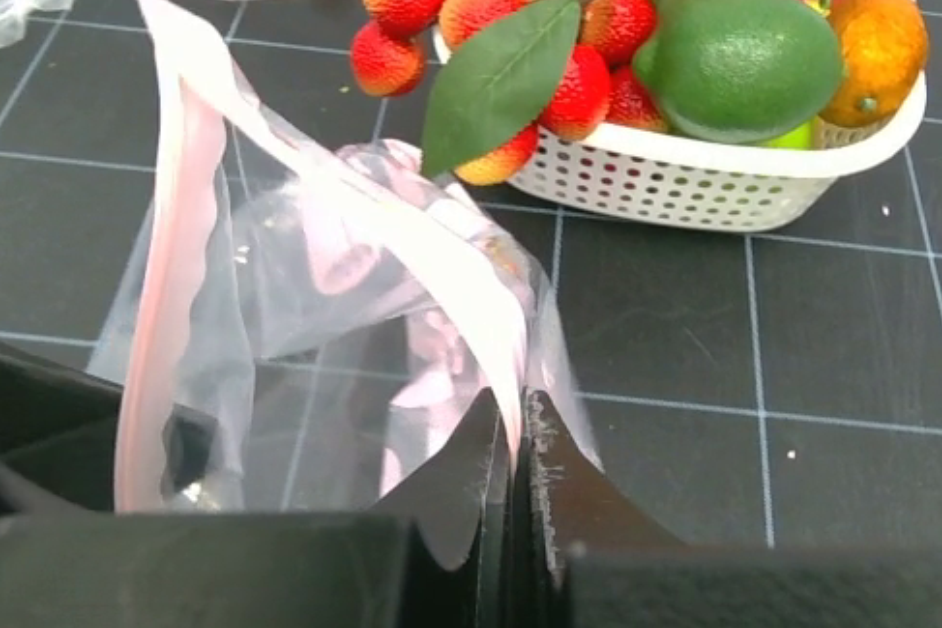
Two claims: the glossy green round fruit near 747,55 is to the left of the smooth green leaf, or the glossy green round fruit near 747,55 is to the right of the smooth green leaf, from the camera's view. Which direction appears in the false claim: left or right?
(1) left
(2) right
(1) left

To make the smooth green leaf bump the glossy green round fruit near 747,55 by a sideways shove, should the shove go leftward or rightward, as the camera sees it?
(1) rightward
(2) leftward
(1) rightward

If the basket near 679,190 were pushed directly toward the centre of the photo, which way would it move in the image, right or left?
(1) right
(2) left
(2) left

